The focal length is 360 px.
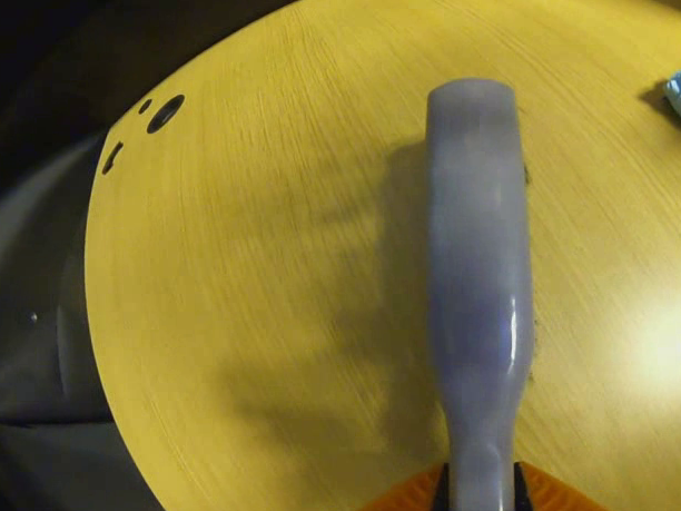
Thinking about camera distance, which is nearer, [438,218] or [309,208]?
[438,218]

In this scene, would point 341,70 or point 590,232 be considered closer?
point 590,232

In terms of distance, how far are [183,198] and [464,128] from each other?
20.4 cm

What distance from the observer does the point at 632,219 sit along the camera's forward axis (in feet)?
0.393

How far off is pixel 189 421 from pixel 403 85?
10.31 inches

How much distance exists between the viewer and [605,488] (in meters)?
0.091

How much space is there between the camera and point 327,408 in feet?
0.511

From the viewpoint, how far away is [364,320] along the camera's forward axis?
16.0 cm

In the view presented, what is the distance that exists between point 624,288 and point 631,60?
7.03 inches

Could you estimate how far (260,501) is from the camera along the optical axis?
0.527 feet

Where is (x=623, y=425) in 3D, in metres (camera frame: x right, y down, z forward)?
(0.114, 0.081, 0.097)

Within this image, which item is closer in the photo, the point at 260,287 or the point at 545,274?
the point at 545,274

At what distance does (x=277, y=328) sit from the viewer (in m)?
0.177

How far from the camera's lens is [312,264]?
18.0cm

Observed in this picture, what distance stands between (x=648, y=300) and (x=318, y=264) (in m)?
0.156

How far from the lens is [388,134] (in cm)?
18.4

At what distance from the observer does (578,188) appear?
135 millimetres

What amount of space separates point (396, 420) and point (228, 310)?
0.113 meters

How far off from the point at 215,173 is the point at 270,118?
5.4 cm

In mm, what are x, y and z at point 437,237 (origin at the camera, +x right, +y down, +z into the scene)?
(31, -7, 112)

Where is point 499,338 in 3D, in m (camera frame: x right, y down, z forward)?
(0.046, 0.028, 0.095)
